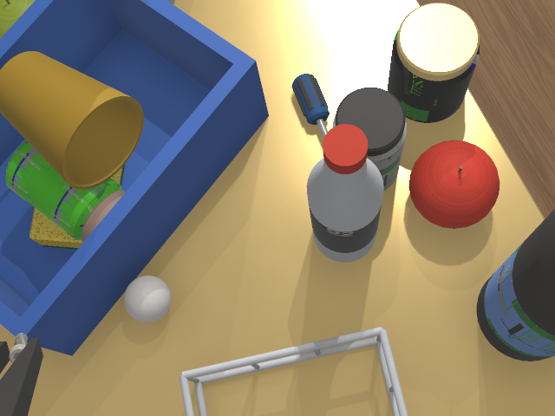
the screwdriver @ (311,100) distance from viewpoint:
29.4 in
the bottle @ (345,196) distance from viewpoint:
22.2 in
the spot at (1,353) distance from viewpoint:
19.0 in
